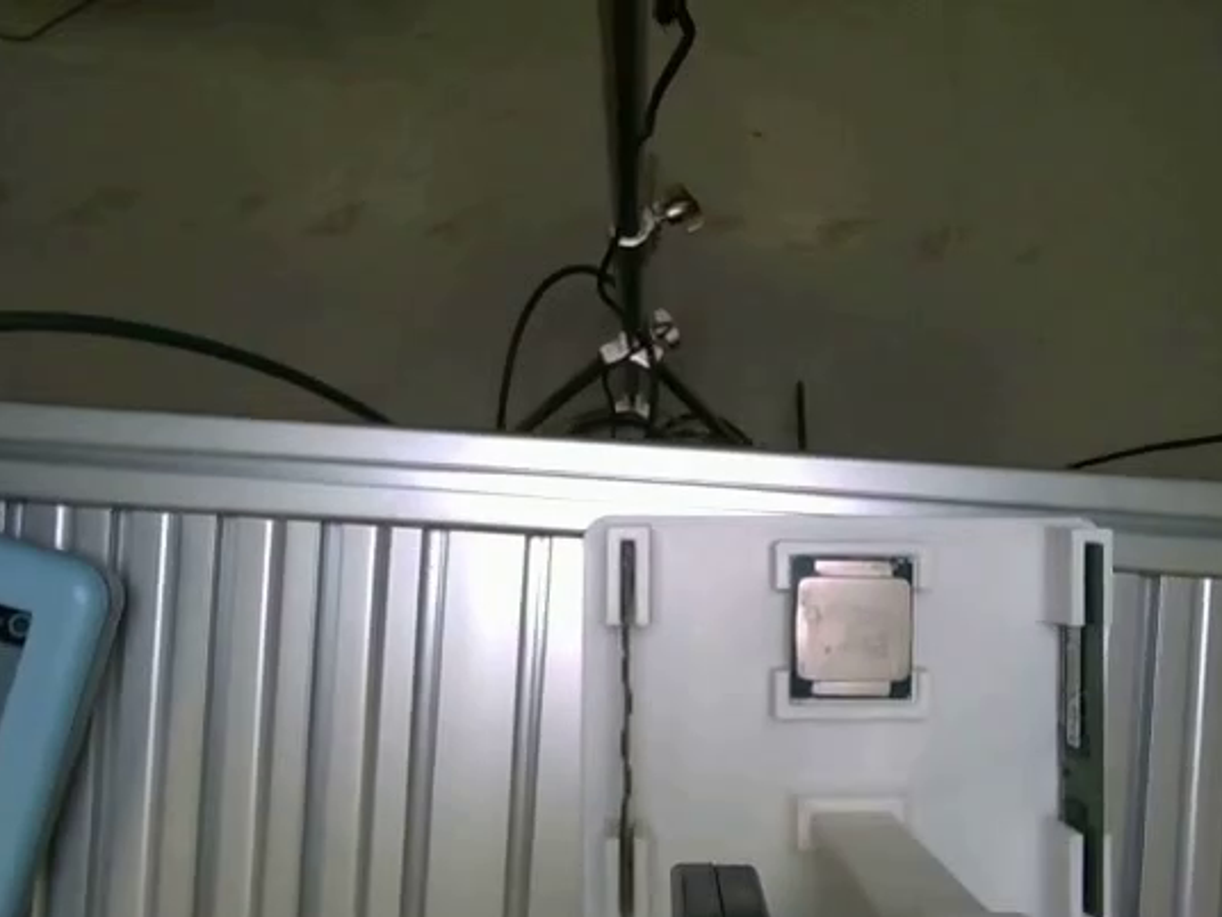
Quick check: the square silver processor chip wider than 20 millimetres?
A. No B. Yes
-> B
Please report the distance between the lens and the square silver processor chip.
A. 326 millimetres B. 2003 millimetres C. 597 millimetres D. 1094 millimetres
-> A
